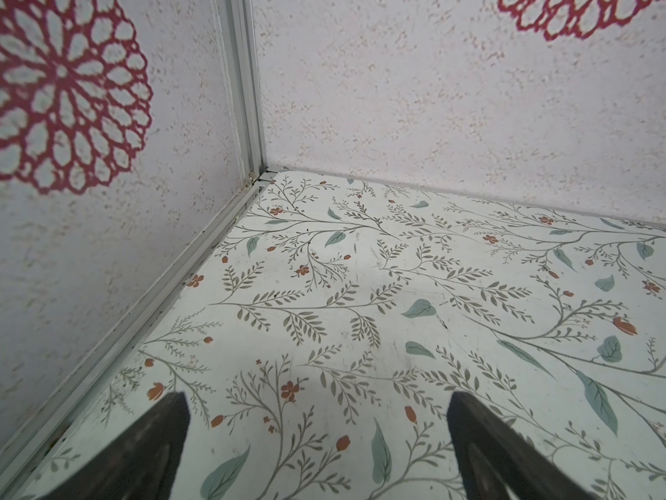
**Question:** nearer the camera? the spot at pixel column 448, row 396 or the spot at pixel column 480, row 472
**Answer:** The spot at pixel column 480, row 472

**Question:** From the camera, how far is the spot at pixel column 86, row 98?
**Answer:** Approx. 222 millimetres

**Question:** Given the spot at pixel column 125, row 363 and the spot at pixel column 278, row 43, return the one farther from the camera.
**Answer:** The spot at pixel column 278, row 43

**Question:** Tell me how far into the scene the spot at pixel column 353, row 43 sits, measured from the camera.
**Answer:** Approx. 366 millimetres

**Question:** Please compute the straight-line distance between the spot at pixel column 353, row 43 and the spot at pixel column 278, row 43.
**Answer:** Approx. 106 millimetres

**Question:** I want to know how far the spot at pixel column 83, row 113 is from the camera.
**Answer:** Approx. 221 millimetres

